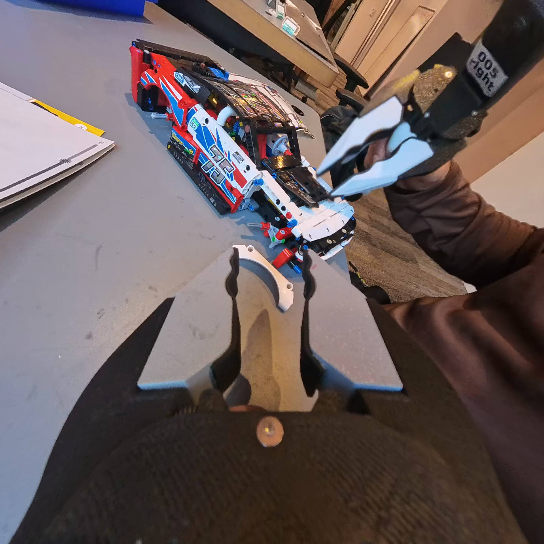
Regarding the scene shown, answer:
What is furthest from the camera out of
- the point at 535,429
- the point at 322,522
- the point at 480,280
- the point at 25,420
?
the point at 480,280

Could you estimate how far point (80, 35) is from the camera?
0.884 ft

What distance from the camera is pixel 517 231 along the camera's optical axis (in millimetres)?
329

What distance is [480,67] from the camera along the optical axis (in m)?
0.19

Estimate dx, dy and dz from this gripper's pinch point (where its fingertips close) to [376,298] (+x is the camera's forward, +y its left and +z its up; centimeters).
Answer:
(24.5, -18.3, -6.1)

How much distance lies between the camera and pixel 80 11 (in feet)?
0.97

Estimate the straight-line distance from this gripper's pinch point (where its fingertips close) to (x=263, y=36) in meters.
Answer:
0.55

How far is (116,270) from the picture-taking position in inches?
5.98

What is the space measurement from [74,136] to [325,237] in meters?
0.23

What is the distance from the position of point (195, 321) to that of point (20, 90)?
272mm

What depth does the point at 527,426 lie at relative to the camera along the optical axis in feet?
0.55

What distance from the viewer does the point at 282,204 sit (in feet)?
0.67

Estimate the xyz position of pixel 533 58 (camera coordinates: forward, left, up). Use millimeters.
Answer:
(157, -180, 147)

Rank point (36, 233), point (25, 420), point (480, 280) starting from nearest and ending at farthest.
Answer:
1. point (25, 420)
2. point (36, 233)
3. point (480, 280)

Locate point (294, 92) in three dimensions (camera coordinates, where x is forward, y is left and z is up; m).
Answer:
(0.602, -0.059, 0.473)

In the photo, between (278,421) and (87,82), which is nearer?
(278,421)

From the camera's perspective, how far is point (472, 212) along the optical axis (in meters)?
0.32

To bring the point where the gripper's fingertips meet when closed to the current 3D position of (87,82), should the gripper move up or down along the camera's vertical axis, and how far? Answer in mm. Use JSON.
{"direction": "up", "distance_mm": 180}

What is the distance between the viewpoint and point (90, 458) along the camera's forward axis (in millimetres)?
49

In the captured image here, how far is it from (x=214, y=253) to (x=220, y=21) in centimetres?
56.7

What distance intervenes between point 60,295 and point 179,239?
8.2 cm

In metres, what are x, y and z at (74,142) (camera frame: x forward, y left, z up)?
(0.184, 0.159, 0.104)

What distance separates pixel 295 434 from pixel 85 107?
0.31 metres

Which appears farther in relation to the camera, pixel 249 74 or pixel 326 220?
pixel 249 74

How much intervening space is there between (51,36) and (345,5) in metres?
2.94

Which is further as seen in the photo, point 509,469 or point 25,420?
point 509,469

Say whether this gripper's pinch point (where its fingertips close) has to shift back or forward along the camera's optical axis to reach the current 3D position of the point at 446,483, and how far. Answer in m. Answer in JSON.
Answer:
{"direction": "back", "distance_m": 0.109}
